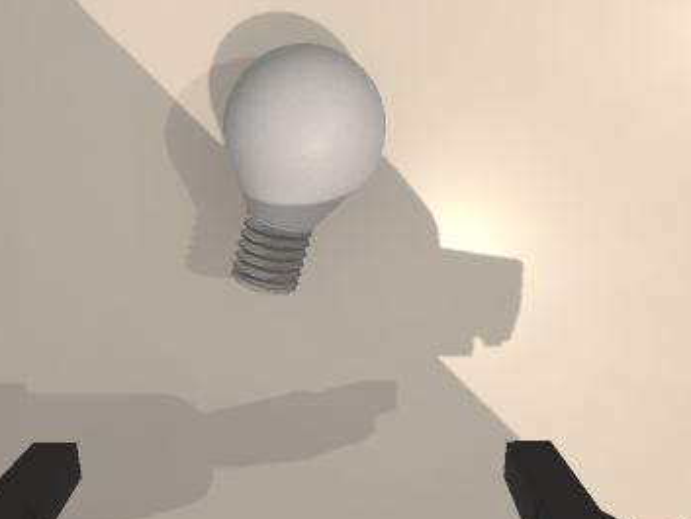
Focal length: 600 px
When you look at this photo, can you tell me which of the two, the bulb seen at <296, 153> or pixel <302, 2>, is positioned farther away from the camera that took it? pixel <302, 2>
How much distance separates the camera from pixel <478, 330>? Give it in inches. 6.7 inches
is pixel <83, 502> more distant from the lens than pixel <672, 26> yes
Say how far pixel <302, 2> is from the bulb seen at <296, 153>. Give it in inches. 1.9 inches
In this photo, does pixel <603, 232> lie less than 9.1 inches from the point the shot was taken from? yes
